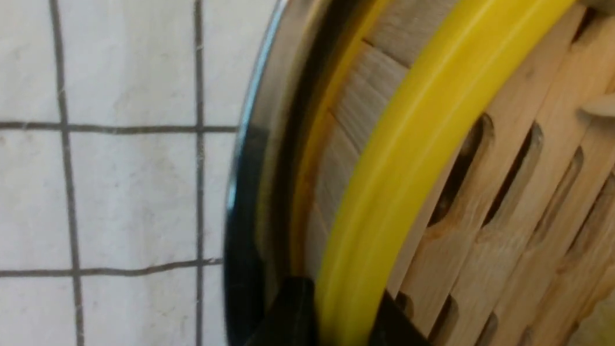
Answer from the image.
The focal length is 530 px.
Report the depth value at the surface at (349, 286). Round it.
0.08 metres.

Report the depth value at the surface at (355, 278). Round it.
0.07 metres.

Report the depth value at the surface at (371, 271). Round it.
0.07 metres.

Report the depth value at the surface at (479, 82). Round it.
0.07 metres.

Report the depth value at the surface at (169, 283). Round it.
0.18 metres.

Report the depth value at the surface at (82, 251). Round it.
0.17 metres.

